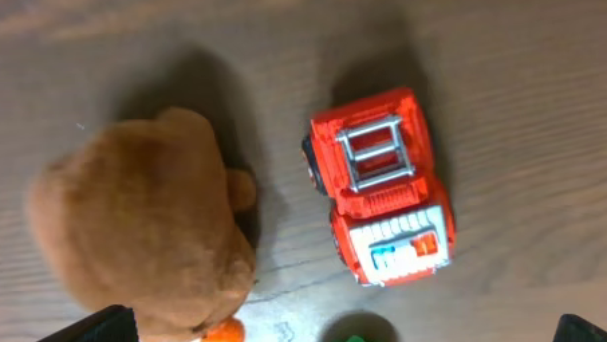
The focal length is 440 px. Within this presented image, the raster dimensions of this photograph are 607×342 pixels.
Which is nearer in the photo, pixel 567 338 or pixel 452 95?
pixel 567 338

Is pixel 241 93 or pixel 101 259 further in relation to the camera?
pixel 241 93

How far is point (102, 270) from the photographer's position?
173 mm

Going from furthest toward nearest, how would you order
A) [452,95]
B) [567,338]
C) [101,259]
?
[452,95], [101,259], [567,338]

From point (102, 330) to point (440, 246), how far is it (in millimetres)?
136

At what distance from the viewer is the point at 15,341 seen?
0.28m

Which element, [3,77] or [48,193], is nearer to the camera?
[48,193]

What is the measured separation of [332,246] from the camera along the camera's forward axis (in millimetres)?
253

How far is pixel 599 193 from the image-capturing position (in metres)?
0.24

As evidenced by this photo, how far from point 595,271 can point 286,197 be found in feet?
0.63

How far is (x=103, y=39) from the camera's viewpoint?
0.783ft

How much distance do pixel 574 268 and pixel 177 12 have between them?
268 mm

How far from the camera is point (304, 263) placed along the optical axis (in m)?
0.26

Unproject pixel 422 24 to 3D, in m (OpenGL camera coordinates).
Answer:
(0.063, 0.077, -0.226)

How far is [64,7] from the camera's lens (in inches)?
9.32

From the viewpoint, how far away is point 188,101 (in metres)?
0.24

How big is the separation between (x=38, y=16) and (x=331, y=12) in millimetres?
152

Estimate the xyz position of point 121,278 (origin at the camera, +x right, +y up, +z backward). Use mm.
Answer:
(-71, -42, -175)

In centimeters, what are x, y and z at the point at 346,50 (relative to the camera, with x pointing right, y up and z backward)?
(2.3, 6.4, -23.1)

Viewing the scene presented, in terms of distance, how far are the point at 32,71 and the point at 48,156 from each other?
46mm

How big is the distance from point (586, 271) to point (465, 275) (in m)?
0.07

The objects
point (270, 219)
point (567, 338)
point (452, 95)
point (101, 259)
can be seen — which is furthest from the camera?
point (270, 219)

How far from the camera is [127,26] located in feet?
0.78
